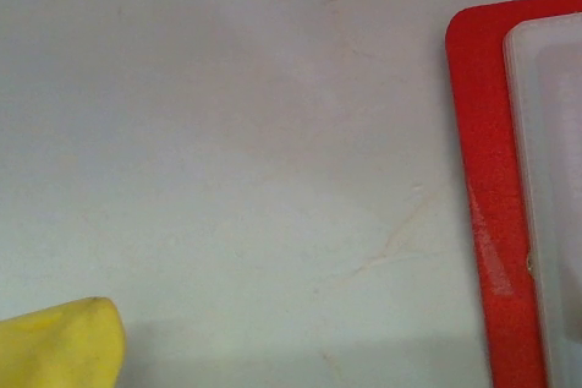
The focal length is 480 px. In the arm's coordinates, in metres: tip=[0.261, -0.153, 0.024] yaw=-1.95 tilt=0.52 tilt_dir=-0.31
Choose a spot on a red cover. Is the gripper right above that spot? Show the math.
Red cover: pixel (478, 29)
Where the gripper would land: (362, 307)
Error right in the image ≈ 0.026 m
Error up in the image ≈ 0.059 m
Image right, in the arm's axes = (cos(yaw), sin(yaw)) = (cos(-1.95), sin(-1.95)) = (-0.370, -0.929)
Image up, in the arm's axes = (-sin(yaw), cos(yaw)) = (0.929, -0.370)
Move = error right · image right + error up · image up = 0.026 · (-0.370, -0.929) + 0.059 · (0.929, -0.370) = (0.045, -0.046) m
New position = tip + move = (0.261, -0.153) + (0.045, -0.046) = (0.306, -0.199) m
Length of the move = √(0.045² + (-0.046)²) = 0.064 m
Lined up (within 0.02 m)? 0.064 ≥ 0.02, so no
